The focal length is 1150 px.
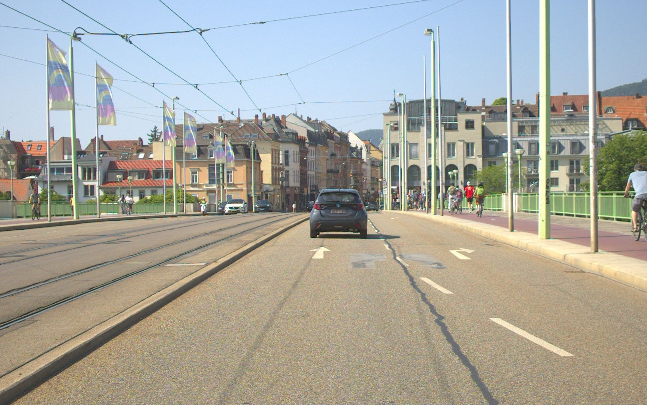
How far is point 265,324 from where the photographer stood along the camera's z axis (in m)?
12.7

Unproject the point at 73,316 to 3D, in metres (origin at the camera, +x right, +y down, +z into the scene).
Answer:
(-2.79, 1.32, 12.97)

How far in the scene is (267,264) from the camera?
22.3 meters

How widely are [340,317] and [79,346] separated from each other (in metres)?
3.88

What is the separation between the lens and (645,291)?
16.9 m

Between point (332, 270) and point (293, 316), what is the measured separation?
24.9ft

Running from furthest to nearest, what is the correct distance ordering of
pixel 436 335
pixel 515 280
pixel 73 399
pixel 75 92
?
1. pixel 75 92
2. pixel 515 280
3. pixel 436 335
4. pixel 73 399

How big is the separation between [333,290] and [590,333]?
17.7 ft

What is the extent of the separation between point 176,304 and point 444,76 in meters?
53.5

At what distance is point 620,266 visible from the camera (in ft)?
62.5

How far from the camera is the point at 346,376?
935cm

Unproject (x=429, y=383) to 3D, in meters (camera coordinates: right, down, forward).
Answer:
(0.83, 1.41, 8.91)

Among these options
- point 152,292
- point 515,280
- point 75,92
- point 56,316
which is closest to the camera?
point 56,316

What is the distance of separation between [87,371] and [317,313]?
4.88 metres

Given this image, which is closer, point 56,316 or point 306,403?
point 306,403

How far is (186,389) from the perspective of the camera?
8.67 m

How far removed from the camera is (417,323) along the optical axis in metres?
13.1

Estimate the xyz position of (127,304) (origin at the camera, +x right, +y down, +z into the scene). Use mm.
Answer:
(-2349, 1281, 13999)

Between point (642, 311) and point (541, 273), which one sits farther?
point (541, 273)

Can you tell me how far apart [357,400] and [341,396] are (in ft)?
0.63

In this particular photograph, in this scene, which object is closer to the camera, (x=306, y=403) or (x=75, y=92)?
(x=306, y=403)

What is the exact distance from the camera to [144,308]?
529 inches

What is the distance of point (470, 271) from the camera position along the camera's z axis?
20487 mm
